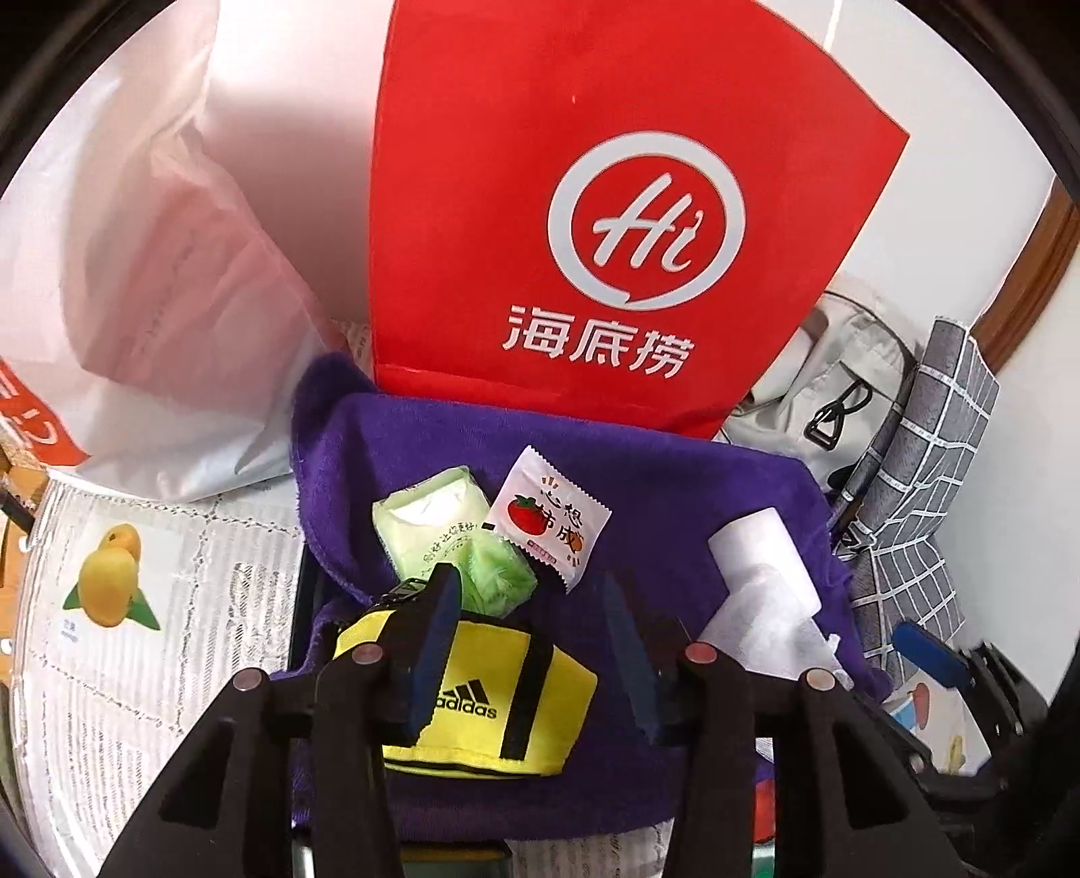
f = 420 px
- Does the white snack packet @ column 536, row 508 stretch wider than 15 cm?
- No
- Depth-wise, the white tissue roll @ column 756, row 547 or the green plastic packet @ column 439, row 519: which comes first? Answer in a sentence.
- Out of the white tissue roll @ column 756, row 547 and the green plastic packet @ column 439, row 519, closest to the camera is the green plastic packet.
